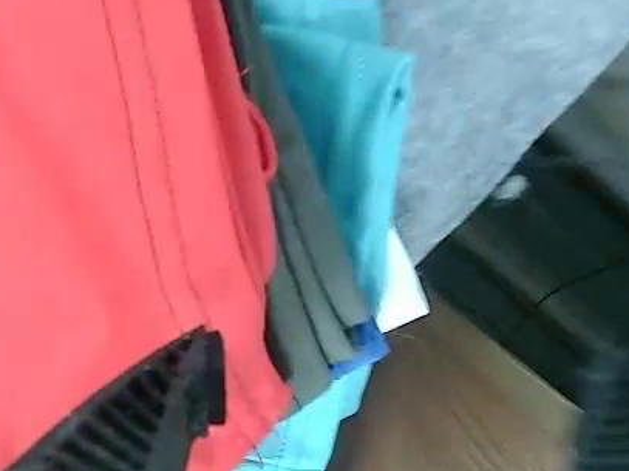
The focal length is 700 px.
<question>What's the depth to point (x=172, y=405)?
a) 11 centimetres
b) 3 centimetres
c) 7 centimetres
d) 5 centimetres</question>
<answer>a)</answer>
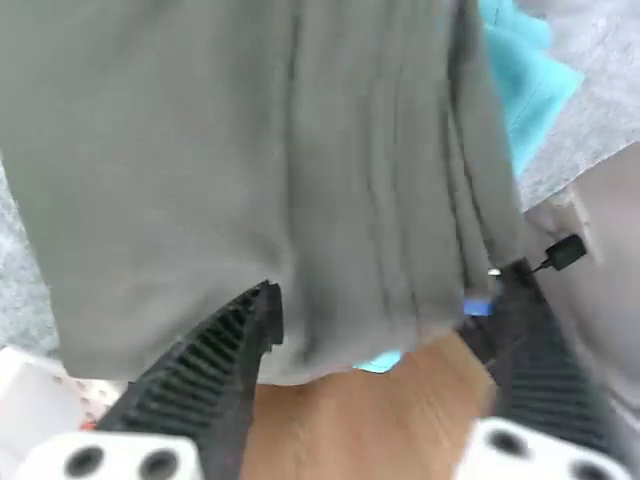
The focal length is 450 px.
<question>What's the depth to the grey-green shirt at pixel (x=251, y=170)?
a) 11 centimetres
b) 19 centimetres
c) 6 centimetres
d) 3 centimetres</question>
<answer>b)</answer>
